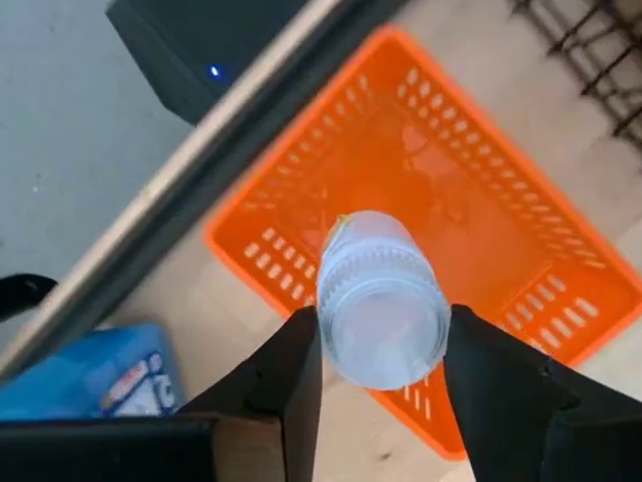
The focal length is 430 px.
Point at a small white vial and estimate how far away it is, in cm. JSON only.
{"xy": [381, 301], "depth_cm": 10.2}
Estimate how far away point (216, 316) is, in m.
0.245
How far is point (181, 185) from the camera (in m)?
0.207
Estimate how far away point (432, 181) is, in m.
0.217
